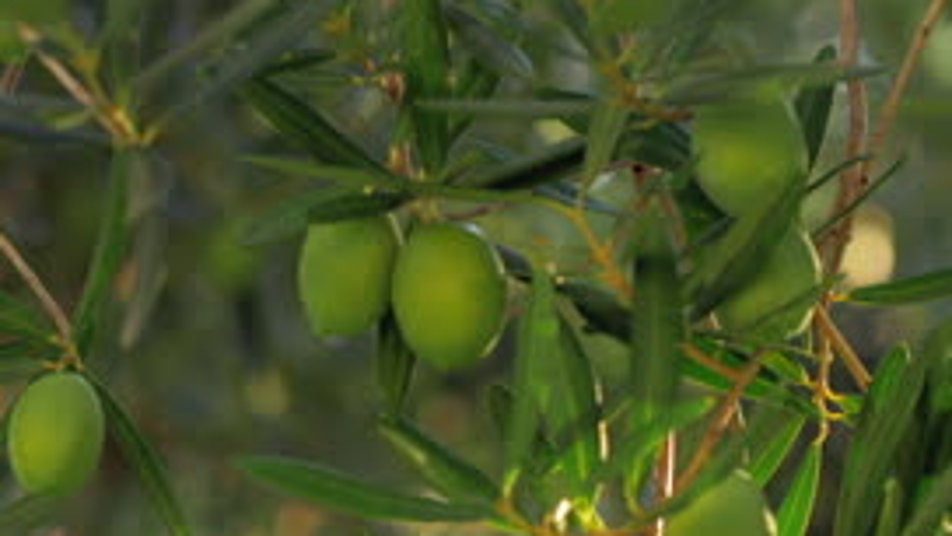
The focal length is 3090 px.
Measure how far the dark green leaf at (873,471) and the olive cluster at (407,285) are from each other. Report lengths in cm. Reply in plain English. It's about 7.2 centimetres.
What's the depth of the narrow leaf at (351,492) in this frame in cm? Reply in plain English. Maybe 44.9 centimetres.
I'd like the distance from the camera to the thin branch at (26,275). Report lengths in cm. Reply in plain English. Maybe 45.4 centimetres.
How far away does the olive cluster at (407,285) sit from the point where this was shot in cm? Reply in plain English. Somewhere near 45.2 centimetres.
